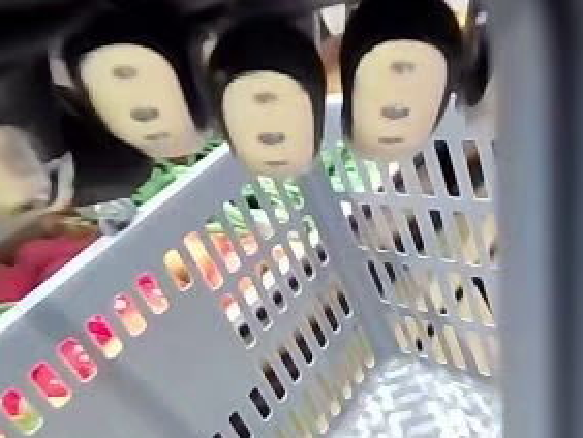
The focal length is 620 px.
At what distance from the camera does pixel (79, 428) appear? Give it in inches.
Depth: 10.1 in.
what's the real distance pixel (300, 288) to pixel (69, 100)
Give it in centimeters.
It's about 25.9 cm.
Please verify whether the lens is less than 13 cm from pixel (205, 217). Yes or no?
No.
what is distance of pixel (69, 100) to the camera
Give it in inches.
Its depth is about 3.6 in.
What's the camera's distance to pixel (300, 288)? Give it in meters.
The camera is 0.341 m from pixel (300, 288).
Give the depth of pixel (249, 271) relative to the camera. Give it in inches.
About 12.5 in.
